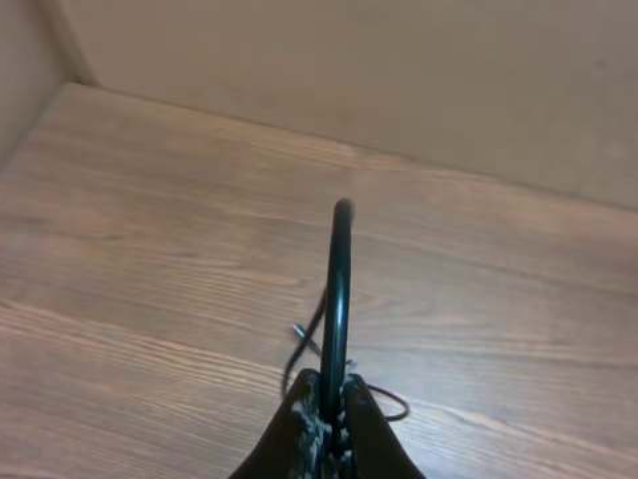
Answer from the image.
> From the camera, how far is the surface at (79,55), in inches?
About 27.7 inches
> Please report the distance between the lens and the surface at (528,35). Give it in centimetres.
About 49.7 centimetres
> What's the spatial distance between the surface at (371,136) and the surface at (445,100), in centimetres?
About 13.6 centimetres
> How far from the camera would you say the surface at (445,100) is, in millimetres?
About 603 millimetres
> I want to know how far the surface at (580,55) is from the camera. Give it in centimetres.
About 50.0 centimetres
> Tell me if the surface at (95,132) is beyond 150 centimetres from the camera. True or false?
False
